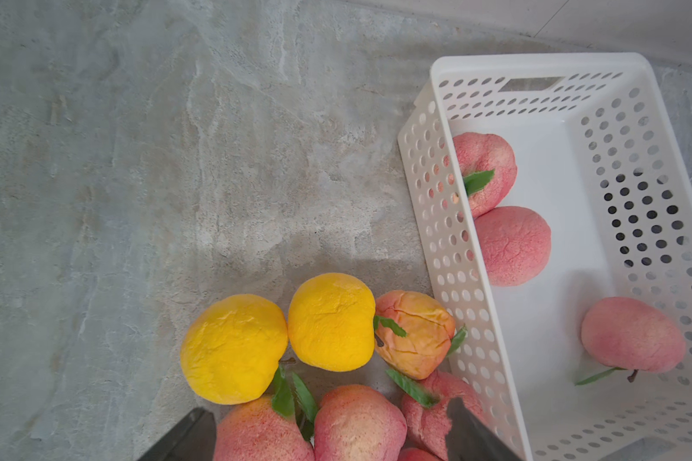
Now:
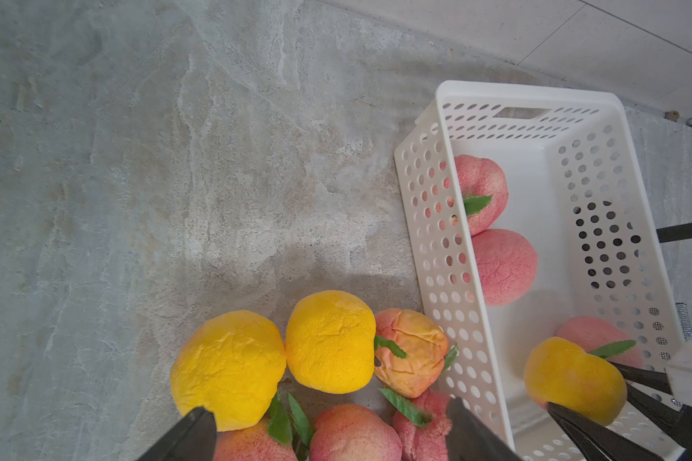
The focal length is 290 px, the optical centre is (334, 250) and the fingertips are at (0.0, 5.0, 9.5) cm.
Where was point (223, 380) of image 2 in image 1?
[225, 354]
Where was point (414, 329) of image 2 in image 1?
[417, 309]
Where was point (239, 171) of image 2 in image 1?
[244, 165]
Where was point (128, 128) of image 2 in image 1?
[143, 133]
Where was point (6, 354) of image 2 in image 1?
[48, 336]
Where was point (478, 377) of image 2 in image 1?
[487, 357]
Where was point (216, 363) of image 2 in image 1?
[218, 338]
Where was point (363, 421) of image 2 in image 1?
[365, 398]
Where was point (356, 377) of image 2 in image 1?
[354, 354]
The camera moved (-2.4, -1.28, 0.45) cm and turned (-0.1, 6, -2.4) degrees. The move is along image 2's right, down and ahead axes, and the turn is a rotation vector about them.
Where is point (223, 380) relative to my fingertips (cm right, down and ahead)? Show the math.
Match in image 1: (225, 354)
Lens distortion: small
Corrected for the turn = (225, 354) rotated by (0.1, -6, 2.4) degrees = (184, 353)
Disparity in x = 184 - 223 = -39 px
Pixels from centre = 184 - 334 = -150 px
Depth = (focal length * move right - pixels from centre * move ahead) / disparity = (290 * (-2.4) - (-150) * 0.45) / (-39) = (-696 - (-67.5)) / (-39) = -628.5 / (-39) = 16.1 cm
Right of the camera: about -6.1 cm
Down from the camera: about 6.7 cm
From the fingertips = (right, down, depth) - fingertips = (-6.1, 6.7, 16.1) - (0.0, 5.0, 9.5) = (-6.1, 1.7, 6.6) cm
Would closing now pinch that exact spot? no
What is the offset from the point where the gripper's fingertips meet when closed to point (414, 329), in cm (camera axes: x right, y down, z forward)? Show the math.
Match in image 1: (417, 309)
Lens distortion: small
Corrected for the turn = (417, 309) rotated by (0.1, -6, 2.4) degrees = (383, 310)
Disparity in x = 383 - 414 = -31 px
Pixels from centre = 383 - 334 = 49 px
Depth = (focal length * move right - pixels from centre * move ahead) / disparity = (290 * (-2.4) - 49 * 0.45) / (-31) = (-696 - 22.05) / (-31) = -718.05 / (-31) = 23.2 cm
Right of the camera: about 6.5 cm
Down from the camera: about 5.9 cm
From the fingertips = (right, down, depth) - fingertips = (6.5, 5.9, 23.2) - (0.0, 5.0, 9.5) = (6.5, 0.9, 13.7) cm
Would closing now pinch that exact spot? no
